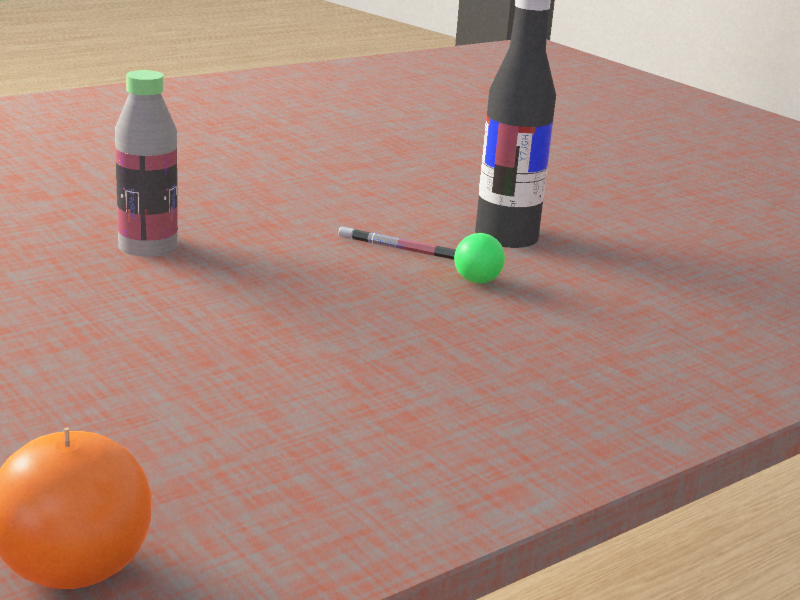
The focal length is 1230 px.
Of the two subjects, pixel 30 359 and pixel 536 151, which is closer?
pixel 30 359

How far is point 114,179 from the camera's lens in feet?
4.001

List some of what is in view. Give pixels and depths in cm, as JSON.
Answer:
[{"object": "pencil", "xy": [397, 243], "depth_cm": 110.1}, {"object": "bottle", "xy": [146, 169], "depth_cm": 101.8}]

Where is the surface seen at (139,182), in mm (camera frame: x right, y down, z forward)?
(-217, -98, 1022)

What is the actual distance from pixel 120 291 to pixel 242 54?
371.7 centimetres

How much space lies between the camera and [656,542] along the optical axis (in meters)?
1.925

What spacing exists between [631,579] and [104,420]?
1.212m

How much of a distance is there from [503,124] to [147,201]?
0.316 metres

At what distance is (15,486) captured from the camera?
614 mm

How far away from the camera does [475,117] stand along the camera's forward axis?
1.507 metres

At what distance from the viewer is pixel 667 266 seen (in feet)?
3.645

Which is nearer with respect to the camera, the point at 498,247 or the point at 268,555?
the point at 268,555

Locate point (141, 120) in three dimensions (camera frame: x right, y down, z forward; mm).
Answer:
(-212, -147, 1006)

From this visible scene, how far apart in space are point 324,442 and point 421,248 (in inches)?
13.19

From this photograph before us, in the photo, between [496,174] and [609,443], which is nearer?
[609,443]

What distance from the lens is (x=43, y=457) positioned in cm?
62.2

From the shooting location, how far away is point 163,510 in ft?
2.352

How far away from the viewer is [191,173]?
4.104 ft
